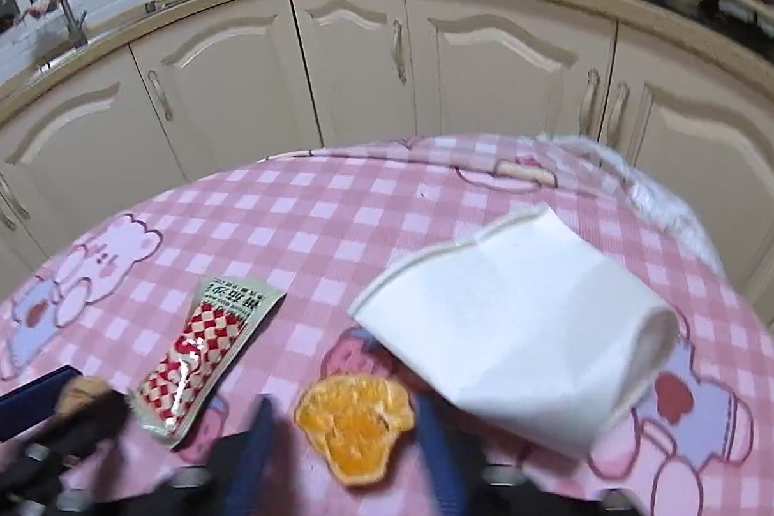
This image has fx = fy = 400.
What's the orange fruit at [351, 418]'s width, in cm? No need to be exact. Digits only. 3
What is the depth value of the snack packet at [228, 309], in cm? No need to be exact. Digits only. 15
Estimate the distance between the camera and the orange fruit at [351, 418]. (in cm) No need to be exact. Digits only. 12
